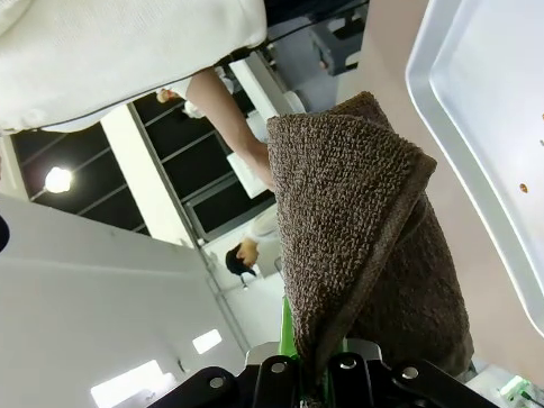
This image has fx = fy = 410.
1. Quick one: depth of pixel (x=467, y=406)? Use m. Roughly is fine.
around 0.08 m
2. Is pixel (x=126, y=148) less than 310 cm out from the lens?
no
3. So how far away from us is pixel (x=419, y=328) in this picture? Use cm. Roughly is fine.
around 14 cm
